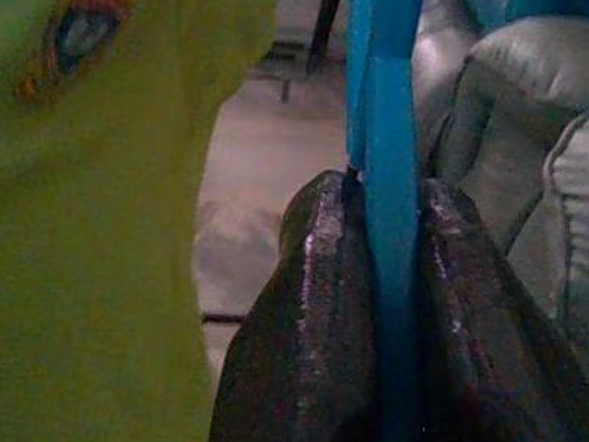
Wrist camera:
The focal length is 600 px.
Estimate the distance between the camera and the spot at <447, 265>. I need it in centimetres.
About 6.9 cm.
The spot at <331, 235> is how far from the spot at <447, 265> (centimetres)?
About 1.4 cm.
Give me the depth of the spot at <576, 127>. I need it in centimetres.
About 47.2 cm.
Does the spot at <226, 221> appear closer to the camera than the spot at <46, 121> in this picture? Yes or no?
No.
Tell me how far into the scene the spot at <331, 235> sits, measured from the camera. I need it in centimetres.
About 7.3 cm.
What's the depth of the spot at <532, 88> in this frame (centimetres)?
About 54.2 cm.
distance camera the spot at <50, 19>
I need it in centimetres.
About 16.5 cm.
